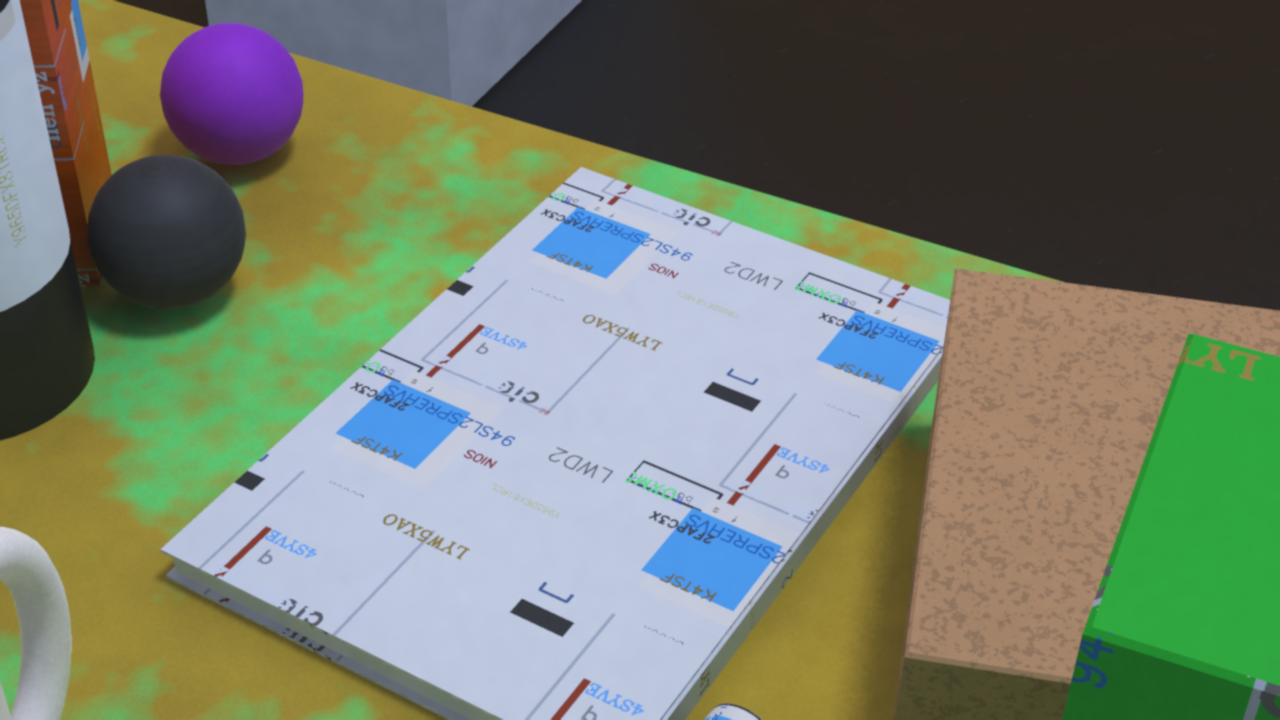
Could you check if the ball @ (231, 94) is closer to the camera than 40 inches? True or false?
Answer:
true
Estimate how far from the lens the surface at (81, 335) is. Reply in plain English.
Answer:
Relative to the camera, the surface at (81, 335) sits at a depth of 20.6 inches.
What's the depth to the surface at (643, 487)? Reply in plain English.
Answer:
The surface at (643, 487) has a depth from the camera of 19.3 inches.
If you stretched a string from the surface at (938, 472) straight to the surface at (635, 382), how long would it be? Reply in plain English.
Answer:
A string stretched from the surface at (938, 472) to the surface at (635, 382) would measure 4.4 inches.
